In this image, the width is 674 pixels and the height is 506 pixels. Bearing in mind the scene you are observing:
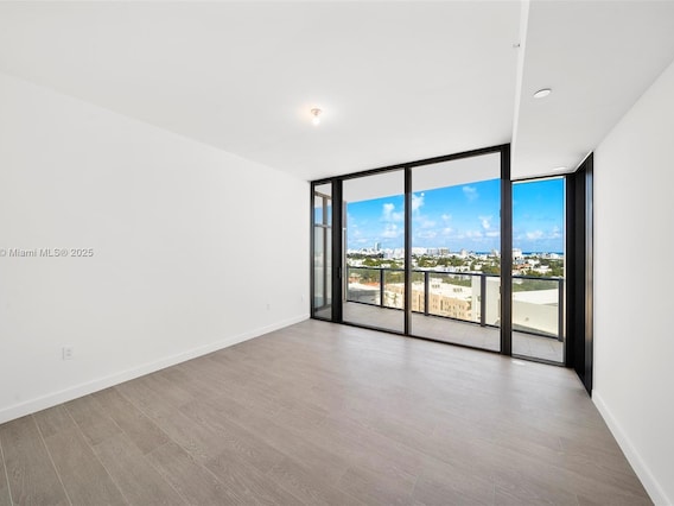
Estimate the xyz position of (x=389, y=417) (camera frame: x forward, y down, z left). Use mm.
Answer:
(2239, 1295, -403)

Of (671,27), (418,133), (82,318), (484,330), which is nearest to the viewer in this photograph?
(671,27)

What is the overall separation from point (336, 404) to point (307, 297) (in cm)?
306

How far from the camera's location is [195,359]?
10.8ft

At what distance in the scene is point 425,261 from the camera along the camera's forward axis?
5302 mm

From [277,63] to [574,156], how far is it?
2.80 metres

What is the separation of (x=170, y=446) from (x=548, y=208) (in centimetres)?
452

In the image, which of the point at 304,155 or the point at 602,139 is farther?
the point at 304,155

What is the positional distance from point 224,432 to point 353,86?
283cm

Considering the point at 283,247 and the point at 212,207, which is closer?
the point at 212,207

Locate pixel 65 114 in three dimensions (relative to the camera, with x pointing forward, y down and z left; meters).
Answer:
(2.30, -1.21, 2.38)

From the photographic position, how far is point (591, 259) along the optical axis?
107 inches

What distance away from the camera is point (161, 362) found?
2989 millimetres

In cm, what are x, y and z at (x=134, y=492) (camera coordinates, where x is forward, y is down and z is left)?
(147, 131, 111)

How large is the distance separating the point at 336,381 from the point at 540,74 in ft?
9.12

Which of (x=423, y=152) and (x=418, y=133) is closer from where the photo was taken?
(x=418, y=133)

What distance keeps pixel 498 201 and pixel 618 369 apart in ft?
7.30

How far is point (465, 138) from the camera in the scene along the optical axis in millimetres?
3365

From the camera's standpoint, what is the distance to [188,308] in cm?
329

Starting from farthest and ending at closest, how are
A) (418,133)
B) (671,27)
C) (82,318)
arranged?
(418,133) → (82,318) → (671,27)

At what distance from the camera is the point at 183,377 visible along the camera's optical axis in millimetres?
2821

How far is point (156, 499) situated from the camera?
1.43 metres

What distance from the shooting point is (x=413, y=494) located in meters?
1.54
